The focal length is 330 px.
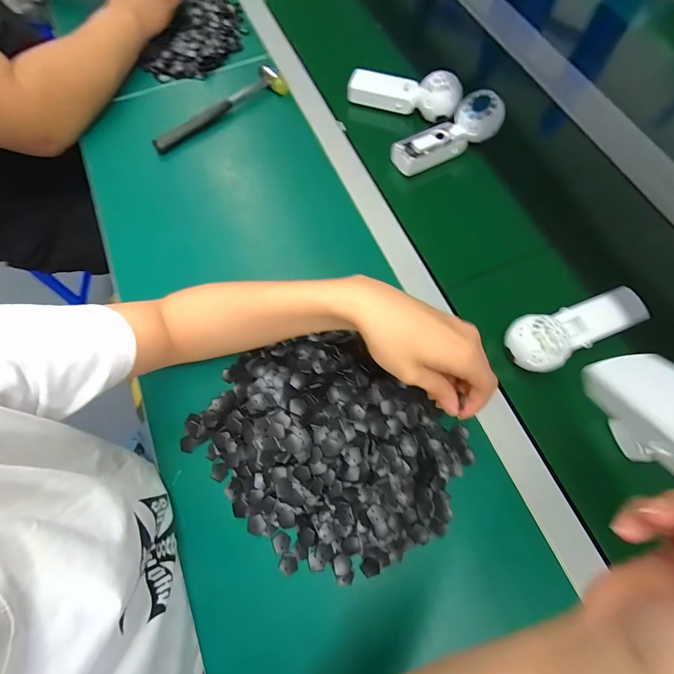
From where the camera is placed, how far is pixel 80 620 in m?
0.193

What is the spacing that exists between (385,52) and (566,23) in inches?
25.49

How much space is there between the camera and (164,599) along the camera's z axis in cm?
26.0

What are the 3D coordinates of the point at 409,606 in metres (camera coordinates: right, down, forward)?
(0.071, 0.265, 0.324)

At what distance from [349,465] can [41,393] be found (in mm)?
264

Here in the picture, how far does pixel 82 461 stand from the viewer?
0.864 feet

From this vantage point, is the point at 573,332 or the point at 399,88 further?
the point at 399,88

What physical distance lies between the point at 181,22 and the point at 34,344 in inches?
26.76

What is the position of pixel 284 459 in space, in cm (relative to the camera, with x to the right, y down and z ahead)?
(-5.3, 12.3, 33.1)

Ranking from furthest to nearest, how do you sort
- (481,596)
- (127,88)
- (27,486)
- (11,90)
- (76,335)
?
(127,88) → (11,90) → (481,596) → (76,335) → (27,486)

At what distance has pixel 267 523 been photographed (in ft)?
1.120

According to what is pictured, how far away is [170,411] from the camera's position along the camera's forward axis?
378 millimetres

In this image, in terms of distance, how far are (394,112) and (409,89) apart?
0.036 metres

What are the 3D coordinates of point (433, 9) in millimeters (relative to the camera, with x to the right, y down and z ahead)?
(326, -1108, 1113)

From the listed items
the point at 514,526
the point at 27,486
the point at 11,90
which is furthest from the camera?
the point at 11,90

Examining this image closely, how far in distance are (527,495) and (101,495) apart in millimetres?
391

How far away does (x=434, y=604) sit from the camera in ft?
1.034

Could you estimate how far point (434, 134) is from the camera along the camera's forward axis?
0.494 metres

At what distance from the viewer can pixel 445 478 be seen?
0.350m

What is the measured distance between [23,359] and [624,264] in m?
0.905

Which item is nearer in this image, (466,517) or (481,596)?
(481,596)

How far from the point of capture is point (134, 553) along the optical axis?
24.2 cm

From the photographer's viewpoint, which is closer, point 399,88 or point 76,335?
point 76,335
